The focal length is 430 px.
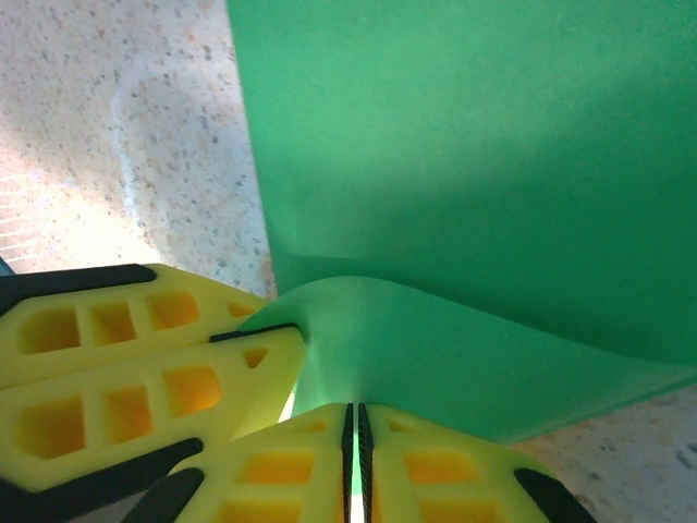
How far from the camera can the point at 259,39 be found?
0.09 meters

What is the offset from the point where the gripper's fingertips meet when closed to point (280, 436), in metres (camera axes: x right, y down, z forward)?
(-0.013, -0.005, -0.020)

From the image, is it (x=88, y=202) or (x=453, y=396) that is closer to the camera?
(x=453, y=396)

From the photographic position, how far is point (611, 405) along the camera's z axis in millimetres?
64

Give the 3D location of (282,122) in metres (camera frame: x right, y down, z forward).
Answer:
(-0.015, -0.032, 0.096)

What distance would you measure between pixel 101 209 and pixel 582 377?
20.3cm

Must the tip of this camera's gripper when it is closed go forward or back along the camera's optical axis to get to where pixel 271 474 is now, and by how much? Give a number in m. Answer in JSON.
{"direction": "back", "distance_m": 0.022}

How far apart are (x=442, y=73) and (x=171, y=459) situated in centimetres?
8.0

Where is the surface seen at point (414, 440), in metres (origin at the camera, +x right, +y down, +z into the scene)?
(0.011, 0.029, 0.071)

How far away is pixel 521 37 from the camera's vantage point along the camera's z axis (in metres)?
0.06

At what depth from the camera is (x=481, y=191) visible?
0.07 m

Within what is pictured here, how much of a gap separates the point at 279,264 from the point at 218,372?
33 millimetres

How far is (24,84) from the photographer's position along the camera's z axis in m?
0.22

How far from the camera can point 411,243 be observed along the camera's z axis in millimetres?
81

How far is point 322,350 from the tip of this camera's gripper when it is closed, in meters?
0.02

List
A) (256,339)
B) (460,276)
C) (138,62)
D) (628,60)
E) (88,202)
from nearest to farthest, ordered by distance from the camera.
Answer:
(628,60), (460,276), (256,339), (138,62), (88,202)

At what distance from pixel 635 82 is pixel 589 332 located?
0.113ft

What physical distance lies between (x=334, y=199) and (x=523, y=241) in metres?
0.04

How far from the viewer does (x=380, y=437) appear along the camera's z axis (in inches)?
2.83

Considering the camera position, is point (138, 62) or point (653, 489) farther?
point (138, 62)

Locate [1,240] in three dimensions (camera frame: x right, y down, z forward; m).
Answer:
(-0.340, -0.025, 0.412)

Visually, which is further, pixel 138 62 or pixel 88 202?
pixel 88 202

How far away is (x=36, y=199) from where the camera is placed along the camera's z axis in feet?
0.90

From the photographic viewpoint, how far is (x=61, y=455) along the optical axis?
0.07 metres

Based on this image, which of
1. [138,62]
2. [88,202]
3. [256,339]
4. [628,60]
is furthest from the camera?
[88,202]

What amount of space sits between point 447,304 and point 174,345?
5.6 cm

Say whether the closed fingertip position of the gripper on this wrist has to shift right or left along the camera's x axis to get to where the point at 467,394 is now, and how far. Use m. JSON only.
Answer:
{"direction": "right", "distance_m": 0.020}
